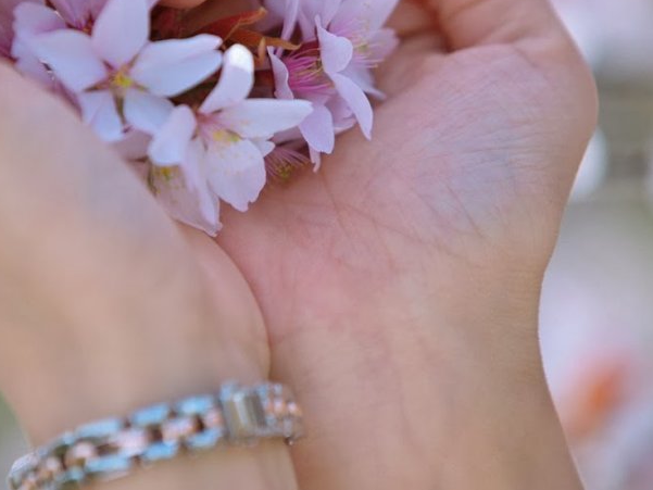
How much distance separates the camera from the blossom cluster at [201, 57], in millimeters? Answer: About 370 mm.
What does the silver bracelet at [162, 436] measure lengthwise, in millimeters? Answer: Somewhere around 53 mm.
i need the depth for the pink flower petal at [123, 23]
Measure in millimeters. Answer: The depth is 363 mm.
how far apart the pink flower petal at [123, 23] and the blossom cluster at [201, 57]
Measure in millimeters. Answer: Roughly 18 mm.
